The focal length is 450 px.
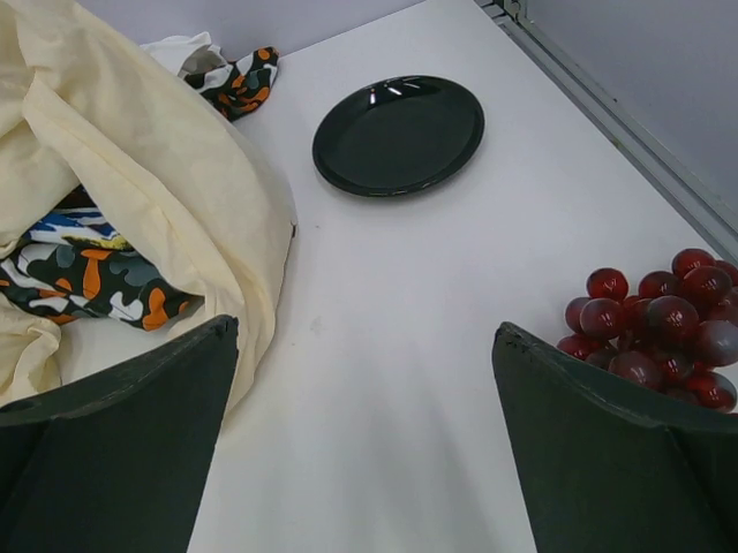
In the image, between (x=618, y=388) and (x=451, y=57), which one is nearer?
(x=618, y=388)

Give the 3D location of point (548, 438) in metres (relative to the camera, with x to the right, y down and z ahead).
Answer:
(0.040, 0.037, 0.101)

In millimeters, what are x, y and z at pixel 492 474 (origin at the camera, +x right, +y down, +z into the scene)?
(67, 109, 246)

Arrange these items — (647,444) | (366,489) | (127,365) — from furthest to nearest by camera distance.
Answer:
(366,489), (127,365), (647,444)

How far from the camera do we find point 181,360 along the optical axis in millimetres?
105

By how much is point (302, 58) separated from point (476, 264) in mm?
355

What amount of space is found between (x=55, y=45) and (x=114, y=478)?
0.312 metres

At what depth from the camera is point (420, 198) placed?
14.42 inches

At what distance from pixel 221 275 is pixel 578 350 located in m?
0.217

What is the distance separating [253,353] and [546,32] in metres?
0.436

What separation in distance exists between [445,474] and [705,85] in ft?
1.043

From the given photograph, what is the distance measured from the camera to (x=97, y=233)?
32.1cm

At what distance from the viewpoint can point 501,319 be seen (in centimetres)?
29.5

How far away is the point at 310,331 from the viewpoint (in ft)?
1.061

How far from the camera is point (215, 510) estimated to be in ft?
0.884

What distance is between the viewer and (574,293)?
0.293 m

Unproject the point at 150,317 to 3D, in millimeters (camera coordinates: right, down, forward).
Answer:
(-161, 30, 328)

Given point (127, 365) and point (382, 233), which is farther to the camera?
point (382, 233)

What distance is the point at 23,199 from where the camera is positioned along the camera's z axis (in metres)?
0.311

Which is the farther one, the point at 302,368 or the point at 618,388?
the point at 302,368

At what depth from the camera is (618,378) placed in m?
0.092

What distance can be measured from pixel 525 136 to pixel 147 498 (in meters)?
0.374

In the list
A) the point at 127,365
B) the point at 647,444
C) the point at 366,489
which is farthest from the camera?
the point at 366,489
